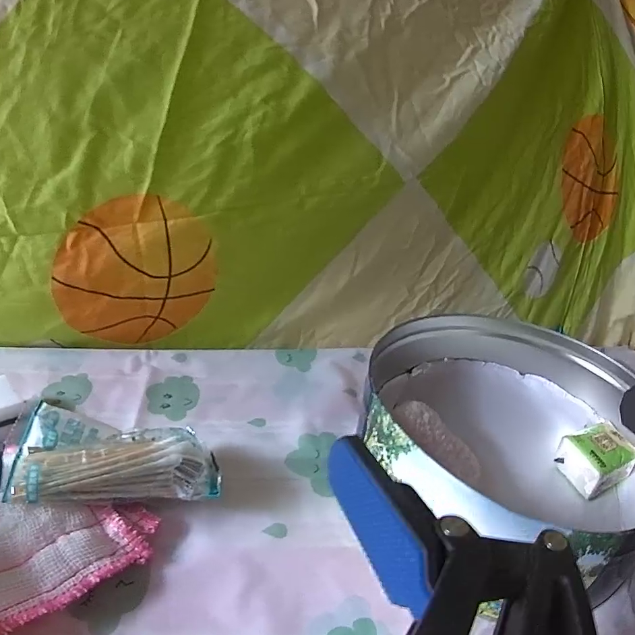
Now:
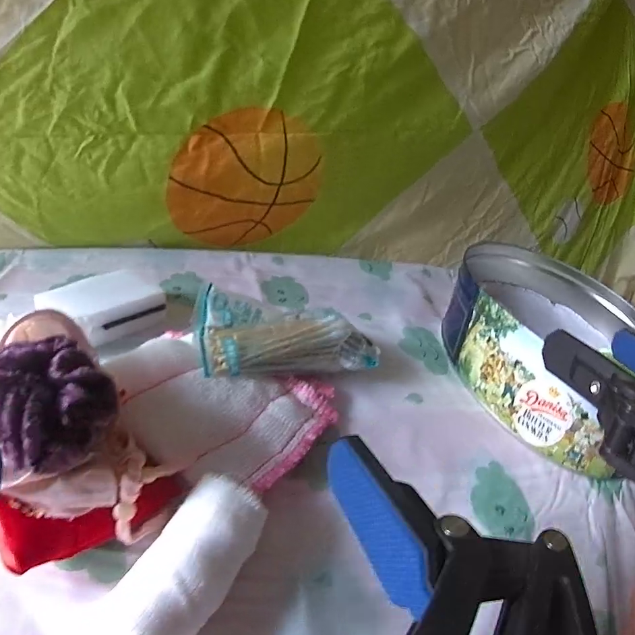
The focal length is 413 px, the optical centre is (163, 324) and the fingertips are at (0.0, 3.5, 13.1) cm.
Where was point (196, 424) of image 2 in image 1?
out of view
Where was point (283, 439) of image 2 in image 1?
[59, 577]
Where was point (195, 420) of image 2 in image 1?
out of view
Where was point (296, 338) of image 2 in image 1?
[110, 466]
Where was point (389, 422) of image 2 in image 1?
[221, 563]
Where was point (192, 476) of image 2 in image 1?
out of view
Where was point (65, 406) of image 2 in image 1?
out of view
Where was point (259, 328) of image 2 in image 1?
[78, 452]
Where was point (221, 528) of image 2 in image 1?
out of view
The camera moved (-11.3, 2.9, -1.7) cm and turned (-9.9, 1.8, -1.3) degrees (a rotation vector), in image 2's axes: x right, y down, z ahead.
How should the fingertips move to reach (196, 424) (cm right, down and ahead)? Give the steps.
In image 1: out of view, so can't triangulate
Depth by eye ≈ 19.4 cm
Right of the camera = (x − centre x) × depth ÷ focal length = (196 − 163) × 19.4 ÷ 413 = 1.6 cm
Down from the camera = (y − centre y) × depth ÷ focal length = (424 − 324) × 19.4 ÷ 413 = 4.7 cm
From the fingertips = (right, down, depth) − fingertips = (1.6, 4.7, 19.4) − (0.0, 3.5, 13.1) = (1.6, 1.2, 6.3) cm
Between the fingers? no
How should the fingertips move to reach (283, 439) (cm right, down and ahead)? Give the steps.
In image 1: (59, 577)
Lens distortion: too large to triangulate
Depth by eye ≈ 18.9 cm
Right of the camera ≈ 5.8 cm
Down from the camera ≈ 5.6 cm
From the fingertips = (right, down, depth) − fingertips = (5.8, 5.6, 18.9) − (0.0, 3.5, 13.1) = (5.8, 2.1, 5.8) cm
Between the fingers? no
